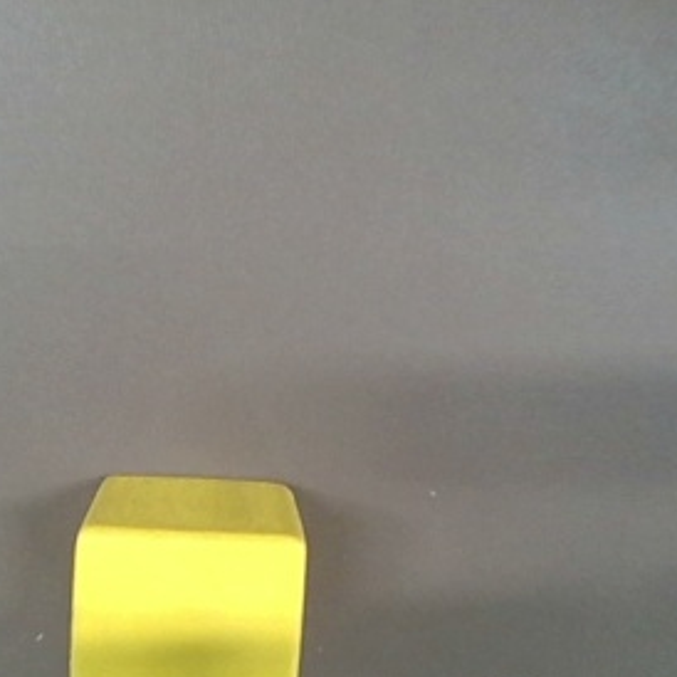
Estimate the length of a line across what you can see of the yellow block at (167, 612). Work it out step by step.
True span ≈ 5.0 cm
Endpoints: (73, 609), (305, 617)
Span in the image = √((305 − 73)² + (617 − 609)²) = 232 px
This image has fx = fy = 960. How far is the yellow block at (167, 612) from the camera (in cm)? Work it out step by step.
Depth = focal length × true span ÷ span in the image = 960 × 5.0 ÷ 232 = 20.7 cm
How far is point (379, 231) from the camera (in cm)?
24.2
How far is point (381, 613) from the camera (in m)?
0.257
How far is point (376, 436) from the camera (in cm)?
25.0
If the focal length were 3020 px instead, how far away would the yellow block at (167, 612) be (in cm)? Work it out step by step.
Depth = focal length × true span ÷ span in the image = 3020 × 5.0 ÷ 232 = 65.1 cm
